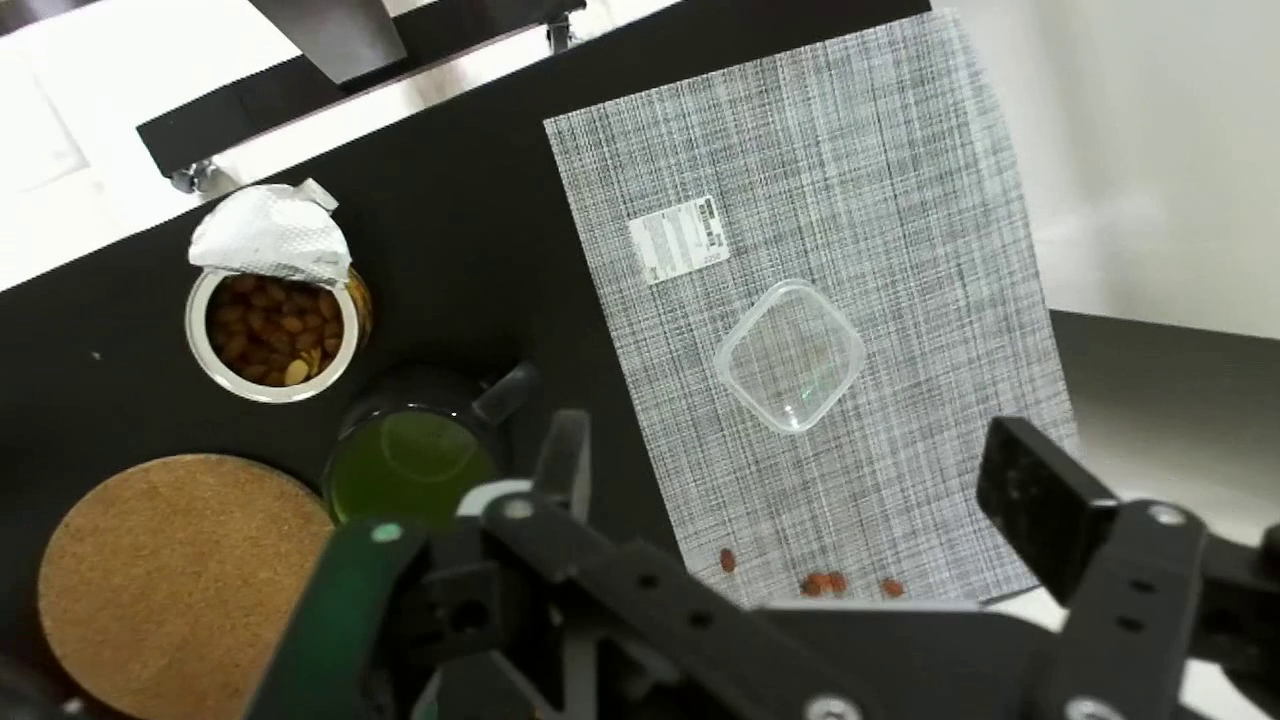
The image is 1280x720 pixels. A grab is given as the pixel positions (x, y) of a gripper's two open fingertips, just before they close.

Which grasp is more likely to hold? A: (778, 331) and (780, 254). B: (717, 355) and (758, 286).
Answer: A

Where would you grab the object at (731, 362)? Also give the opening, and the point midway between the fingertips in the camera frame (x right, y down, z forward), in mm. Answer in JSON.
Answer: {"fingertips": [[722, 291], [789, 331]], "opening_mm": 59, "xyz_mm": [79, -37, 519]}

